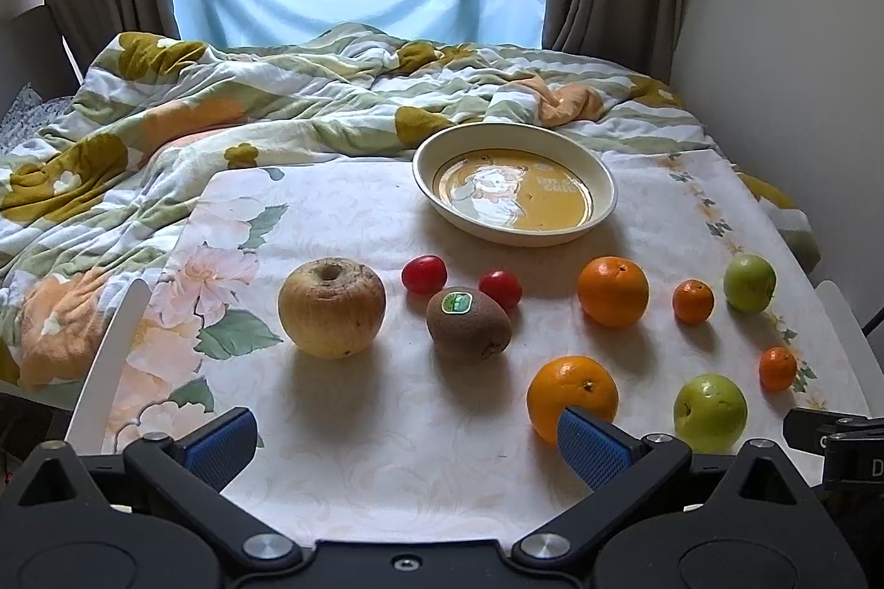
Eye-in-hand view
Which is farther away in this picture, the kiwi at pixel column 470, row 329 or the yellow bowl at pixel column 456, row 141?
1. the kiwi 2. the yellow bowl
2

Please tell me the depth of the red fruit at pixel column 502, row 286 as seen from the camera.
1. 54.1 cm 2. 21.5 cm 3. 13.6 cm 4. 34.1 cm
4

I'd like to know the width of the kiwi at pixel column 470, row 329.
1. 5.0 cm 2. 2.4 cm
1

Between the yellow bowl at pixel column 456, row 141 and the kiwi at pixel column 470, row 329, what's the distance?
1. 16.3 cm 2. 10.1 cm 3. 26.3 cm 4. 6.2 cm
3

